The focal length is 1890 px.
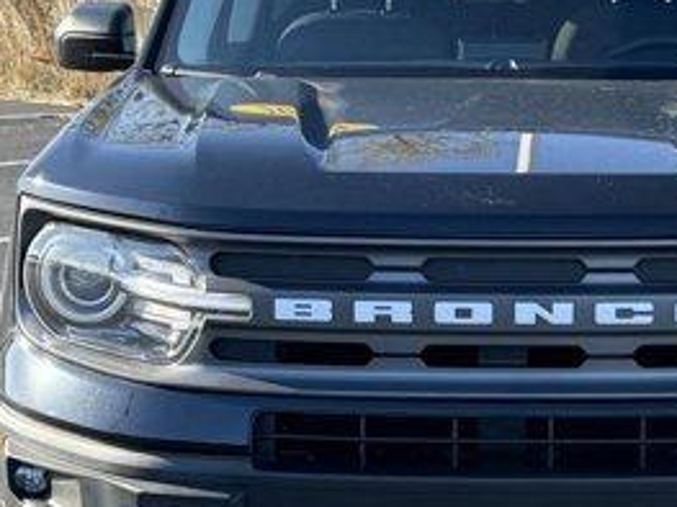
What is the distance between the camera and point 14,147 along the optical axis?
14145mm

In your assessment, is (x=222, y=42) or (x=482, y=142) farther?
(x=222, y=42)

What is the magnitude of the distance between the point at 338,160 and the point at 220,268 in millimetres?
319

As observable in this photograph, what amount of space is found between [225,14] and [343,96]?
2.60 ft

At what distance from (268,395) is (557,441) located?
46 centimetres

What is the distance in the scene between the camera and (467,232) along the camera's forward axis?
3.02 meters

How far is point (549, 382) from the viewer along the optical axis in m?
2.96

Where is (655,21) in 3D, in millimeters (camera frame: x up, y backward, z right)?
(554, -4461, 754)

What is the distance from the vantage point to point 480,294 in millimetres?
3009

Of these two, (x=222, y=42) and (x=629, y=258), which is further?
(x=222, y=42)

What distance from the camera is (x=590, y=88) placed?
158 inches

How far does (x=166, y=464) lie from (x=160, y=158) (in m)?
0.60

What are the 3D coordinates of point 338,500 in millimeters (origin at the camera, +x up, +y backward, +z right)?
(-387, -2965, 0)

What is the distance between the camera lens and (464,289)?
3015mm

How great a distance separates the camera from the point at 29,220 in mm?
3386

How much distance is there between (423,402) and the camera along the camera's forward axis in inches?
117

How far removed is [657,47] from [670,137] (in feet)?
3.22

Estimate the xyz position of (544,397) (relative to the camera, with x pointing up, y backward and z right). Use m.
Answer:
(-0.23, -2.95, 0.32)

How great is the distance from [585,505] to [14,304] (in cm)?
109

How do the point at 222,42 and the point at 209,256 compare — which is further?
the point at 222,42

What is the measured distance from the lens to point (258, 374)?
3044mm
